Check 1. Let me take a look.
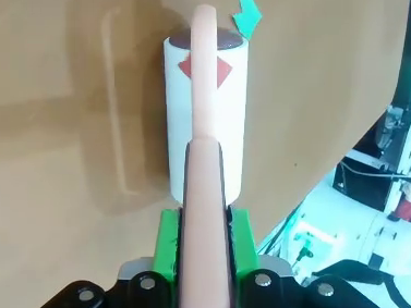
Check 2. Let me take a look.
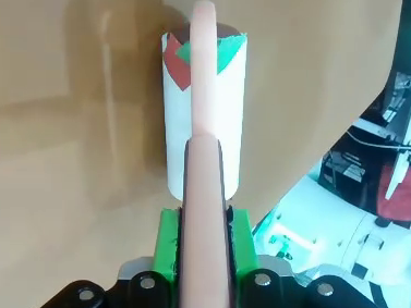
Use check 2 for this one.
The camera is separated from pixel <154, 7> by 19.9 cm.
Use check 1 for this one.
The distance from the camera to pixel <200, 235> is 14.5 cm.
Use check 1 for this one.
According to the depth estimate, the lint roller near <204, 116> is 17.7 cm from the camera.
